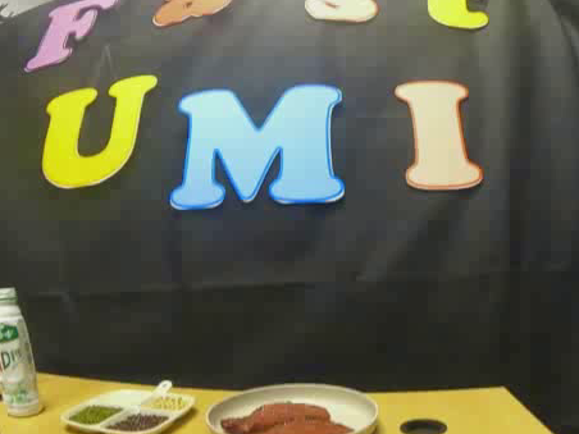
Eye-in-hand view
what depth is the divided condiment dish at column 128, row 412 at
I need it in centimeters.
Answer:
Somewhere near 45.9 centimeters.
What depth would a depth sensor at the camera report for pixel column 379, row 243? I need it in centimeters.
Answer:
The camera is 77.1 centimeters from pixel column 379, row 243.
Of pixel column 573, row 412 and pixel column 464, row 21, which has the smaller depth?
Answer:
It looks like pixel column 573, row 412 is nearer.
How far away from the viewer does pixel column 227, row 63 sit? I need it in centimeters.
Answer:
It's roughly 89.9 centimeters from the lens.
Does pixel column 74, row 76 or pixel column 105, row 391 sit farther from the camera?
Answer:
Probably pixel column 74, row 76.
